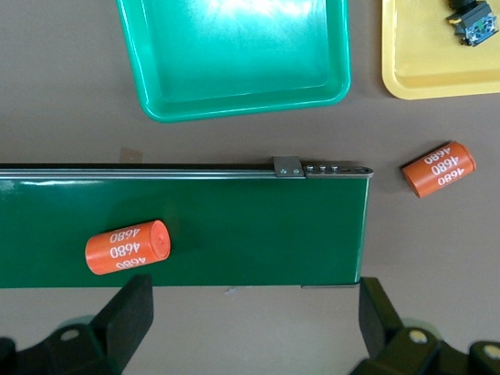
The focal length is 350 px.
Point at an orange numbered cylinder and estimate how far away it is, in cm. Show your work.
Location: (140, 244)
Edges: (86, 258), (168, 238)
Size in pixels = sqrt((168 - 86)^2 + (258 - 238)^2) = 84 px
Physical size: about 9.2 cm
Depth = focal length * physical size / size in pixels = 350 * 9.2 / 84 = 38.3 cm
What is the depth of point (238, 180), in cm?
40.8
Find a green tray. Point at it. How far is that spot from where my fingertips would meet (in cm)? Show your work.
Where the fingertips would meet: at (259, 286), depth: about 16.4 cm
Green tray: at (234, 23), depth: about 41.4 cm
Forward = object depth - fingertip depth = 41.4 - 16.4 = 25.0 cm
Right of the fingertips: about -4.5 cm
Down from the fingertips: about -21.8 cm
Straight-line distance = sqrt(forward^2 + right^2 + down^2) = sqrt(25.0^2 + (-4.5)^2 + (-21.8)^2) = 33.5 cm
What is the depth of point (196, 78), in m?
0.43
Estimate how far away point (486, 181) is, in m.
0.49
